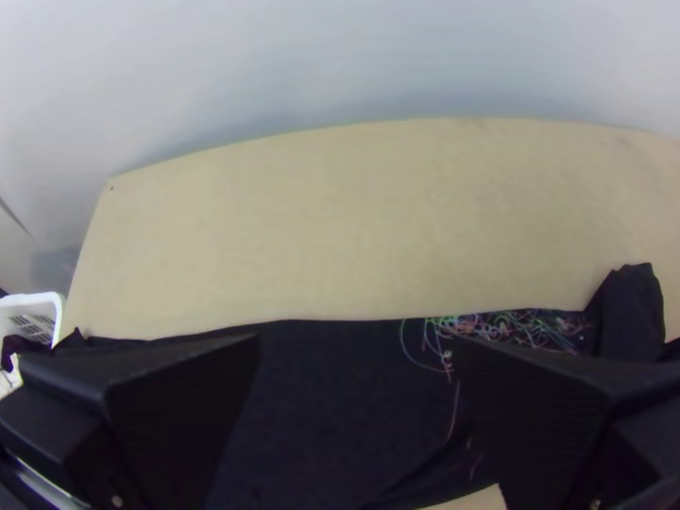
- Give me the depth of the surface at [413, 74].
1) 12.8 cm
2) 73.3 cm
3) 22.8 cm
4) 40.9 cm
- 4)
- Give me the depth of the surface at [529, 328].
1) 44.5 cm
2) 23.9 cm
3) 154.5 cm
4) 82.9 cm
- 2)
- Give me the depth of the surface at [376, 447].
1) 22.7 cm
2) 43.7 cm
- 1)
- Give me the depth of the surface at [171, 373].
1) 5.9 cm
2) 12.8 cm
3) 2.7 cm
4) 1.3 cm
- 1)
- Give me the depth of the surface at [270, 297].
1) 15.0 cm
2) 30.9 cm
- 2)
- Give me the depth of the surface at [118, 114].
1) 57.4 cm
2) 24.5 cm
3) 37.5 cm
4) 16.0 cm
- 3)
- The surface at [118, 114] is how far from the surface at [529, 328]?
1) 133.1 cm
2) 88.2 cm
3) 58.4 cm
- 3)
